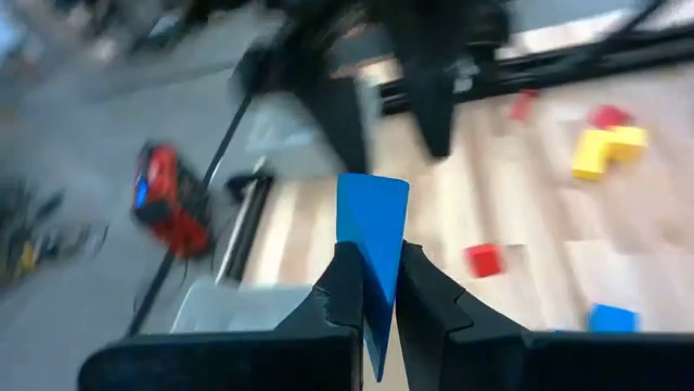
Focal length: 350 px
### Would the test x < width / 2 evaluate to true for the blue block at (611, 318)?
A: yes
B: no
B: no

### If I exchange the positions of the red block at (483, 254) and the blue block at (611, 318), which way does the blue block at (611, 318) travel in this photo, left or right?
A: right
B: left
B: left

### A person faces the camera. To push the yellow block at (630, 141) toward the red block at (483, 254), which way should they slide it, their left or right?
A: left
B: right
B: right

